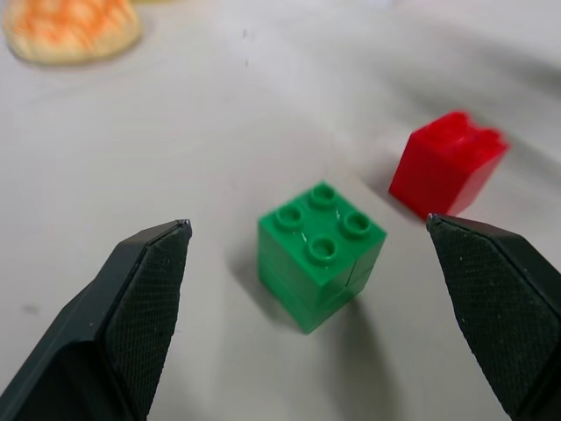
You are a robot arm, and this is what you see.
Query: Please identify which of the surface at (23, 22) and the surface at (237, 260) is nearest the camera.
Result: the surface at (237, 260)
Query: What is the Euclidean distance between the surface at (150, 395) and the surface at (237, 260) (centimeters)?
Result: 7.4 cm
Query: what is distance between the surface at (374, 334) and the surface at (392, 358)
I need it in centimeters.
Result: 1.0 cm
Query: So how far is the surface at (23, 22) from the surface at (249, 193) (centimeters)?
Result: 20.5 cm
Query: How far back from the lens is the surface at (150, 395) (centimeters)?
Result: 6.9 cm
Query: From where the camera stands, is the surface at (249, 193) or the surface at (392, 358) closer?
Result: the surface at (392, 358)
